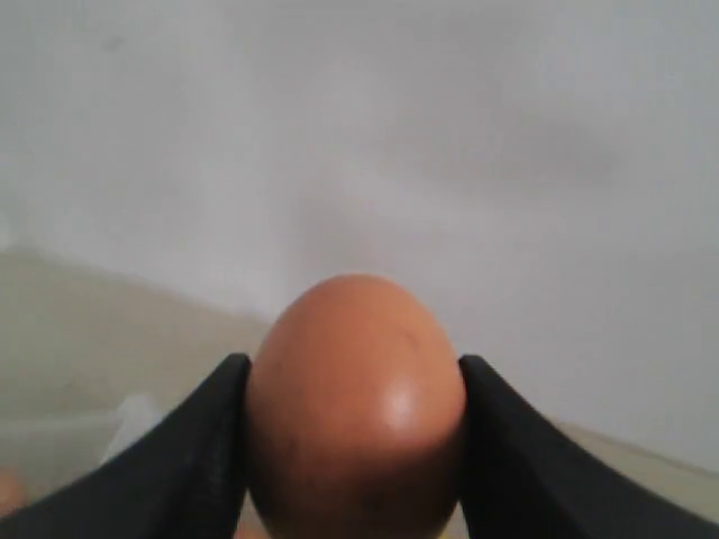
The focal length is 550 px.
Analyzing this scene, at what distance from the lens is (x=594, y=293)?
366 mm

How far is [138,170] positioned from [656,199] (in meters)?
0.495

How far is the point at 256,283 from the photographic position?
1.934ft

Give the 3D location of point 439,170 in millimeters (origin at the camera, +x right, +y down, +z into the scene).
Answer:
(58, -54, 389)

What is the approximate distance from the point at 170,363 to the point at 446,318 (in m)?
0.291

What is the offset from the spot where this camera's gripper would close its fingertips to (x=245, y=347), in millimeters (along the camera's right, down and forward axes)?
(-114, 71, 445)

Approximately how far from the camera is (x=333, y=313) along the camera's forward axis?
10.0cm

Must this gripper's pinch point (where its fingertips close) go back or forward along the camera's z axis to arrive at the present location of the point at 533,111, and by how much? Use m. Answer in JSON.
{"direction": "forward", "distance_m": 0.218}

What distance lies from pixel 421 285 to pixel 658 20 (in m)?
0.242

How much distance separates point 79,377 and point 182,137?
0.875 ft

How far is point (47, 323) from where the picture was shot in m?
0.676

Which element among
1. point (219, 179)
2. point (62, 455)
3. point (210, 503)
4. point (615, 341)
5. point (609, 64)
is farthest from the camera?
point (219, 179)

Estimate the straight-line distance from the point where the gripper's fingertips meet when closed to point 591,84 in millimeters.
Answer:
268

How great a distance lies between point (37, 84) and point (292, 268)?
0.366 metres

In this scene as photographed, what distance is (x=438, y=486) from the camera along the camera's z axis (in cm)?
9.3

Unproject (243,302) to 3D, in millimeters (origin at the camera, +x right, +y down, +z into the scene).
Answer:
(-129, 63, 625)

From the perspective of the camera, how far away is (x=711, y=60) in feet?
0.925

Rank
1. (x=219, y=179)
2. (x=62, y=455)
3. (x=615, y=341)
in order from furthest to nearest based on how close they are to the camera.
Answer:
(x=219, y=179) → (x=62, y=455) → (x=615, y=341)

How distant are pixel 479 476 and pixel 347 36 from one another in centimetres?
33.9

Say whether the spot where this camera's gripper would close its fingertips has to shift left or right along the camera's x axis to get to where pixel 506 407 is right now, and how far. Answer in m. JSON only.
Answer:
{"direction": "right", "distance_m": 0.025}

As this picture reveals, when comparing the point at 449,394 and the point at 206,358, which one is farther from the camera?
the point at 206,358

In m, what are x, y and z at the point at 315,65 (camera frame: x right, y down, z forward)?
(-0.031, -0.131, 0.403)

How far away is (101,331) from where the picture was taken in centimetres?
64.0

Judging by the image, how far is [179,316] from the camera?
0.643m

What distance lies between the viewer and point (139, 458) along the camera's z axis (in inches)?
3.04

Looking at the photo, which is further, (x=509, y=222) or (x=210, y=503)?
(x=509, y=222)

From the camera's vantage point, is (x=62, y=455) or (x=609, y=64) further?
(x=62, y=455)
